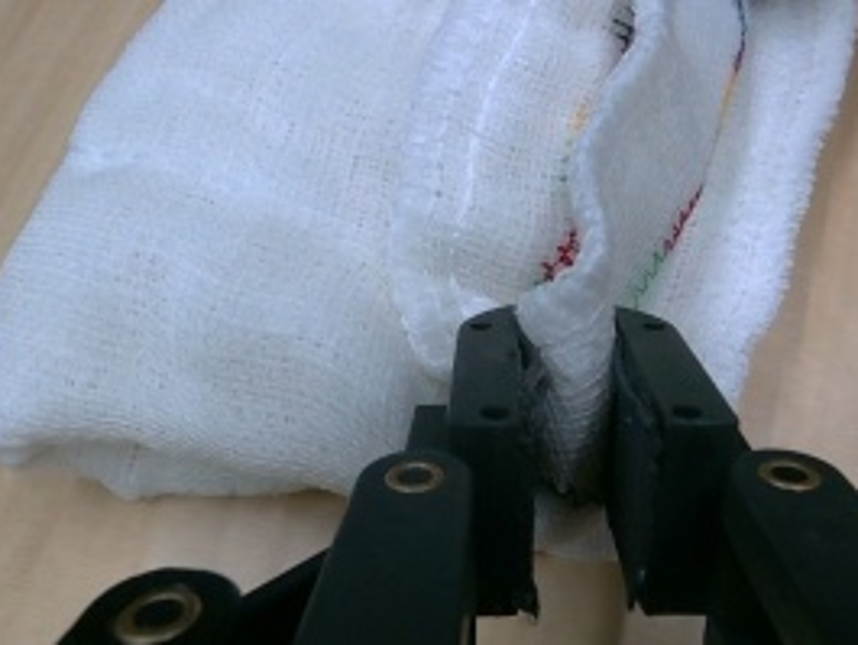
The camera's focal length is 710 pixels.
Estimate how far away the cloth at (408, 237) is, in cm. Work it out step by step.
True size ~ 12.6 cm
Edges: (45, 192), (784, 285)
Apparent size = sqrt((784 - 45)**2 + (285 - 192)**2) = 745 px
Depth = focal length * true size / apparent size = 710 * 12.6 / 745 = 12.0 cm
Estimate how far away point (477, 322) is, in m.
0.099
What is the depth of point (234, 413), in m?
0.101
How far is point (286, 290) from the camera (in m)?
0.105
